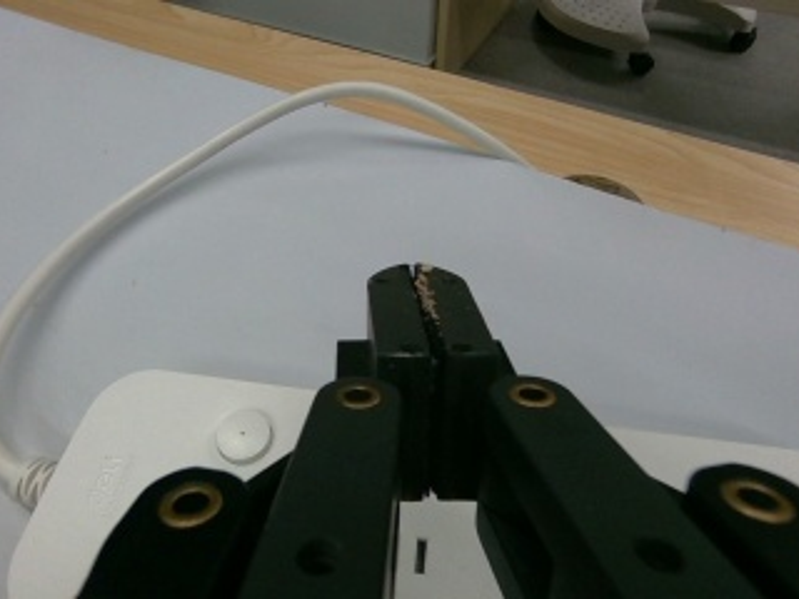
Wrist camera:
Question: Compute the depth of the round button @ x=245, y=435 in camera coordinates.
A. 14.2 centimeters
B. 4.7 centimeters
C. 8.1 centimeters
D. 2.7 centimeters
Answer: A

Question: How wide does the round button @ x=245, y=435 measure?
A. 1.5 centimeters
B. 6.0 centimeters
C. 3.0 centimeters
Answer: A

